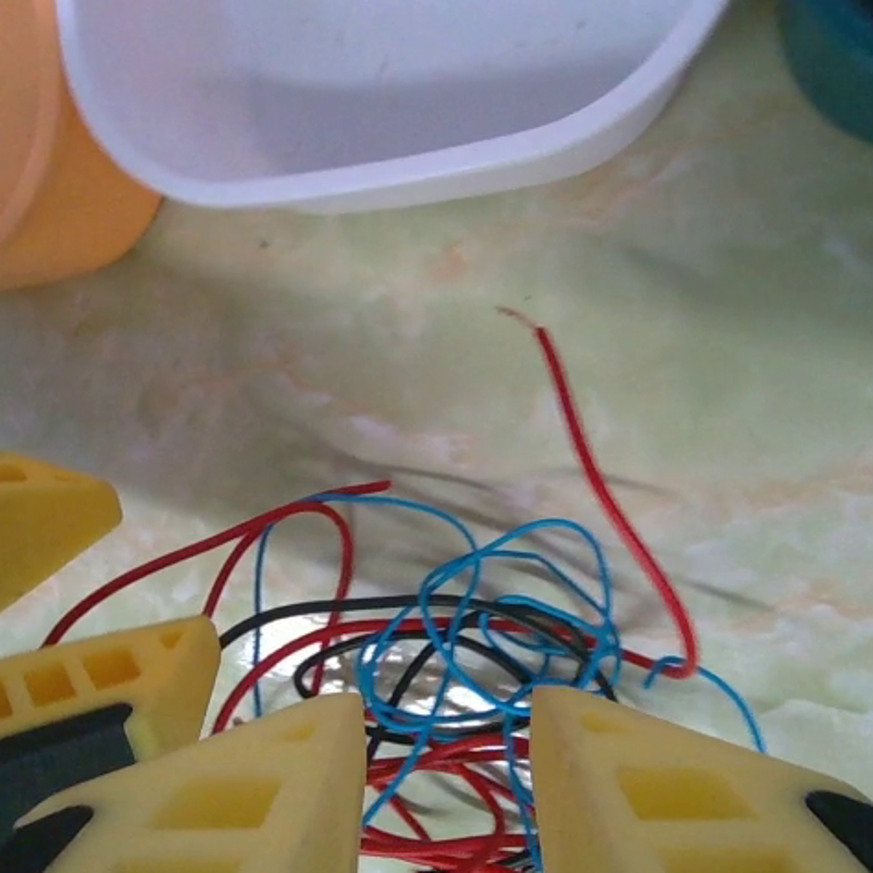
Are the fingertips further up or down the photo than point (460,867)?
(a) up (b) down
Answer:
a
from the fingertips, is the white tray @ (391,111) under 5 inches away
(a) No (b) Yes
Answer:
a
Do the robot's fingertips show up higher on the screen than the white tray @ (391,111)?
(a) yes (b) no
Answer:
b
